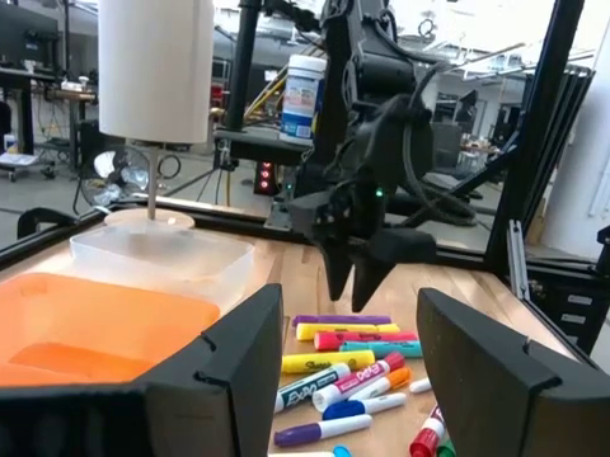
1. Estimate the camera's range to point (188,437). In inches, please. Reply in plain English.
From the viewpoint of this photo, point (188,437) is 1.8 inches away.
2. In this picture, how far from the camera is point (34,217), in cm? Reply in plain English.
In camera coordinates, point (34,217) has a depth of 63.9 centimeters.
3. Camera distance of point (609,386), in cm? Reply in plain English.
The distance from the camera to point (609,386) is 5.8 centimeters.
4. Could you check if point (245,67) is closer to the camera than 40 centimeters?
Nope
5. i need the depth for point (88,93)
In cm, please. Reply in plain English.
Point (88,93) lies at roughly 351.4 centimeters from the camera.
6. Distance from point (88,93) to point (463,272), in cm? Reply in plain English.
Point (88,93) lies at a distance from point (463,272) of about 371.9 centimeters.
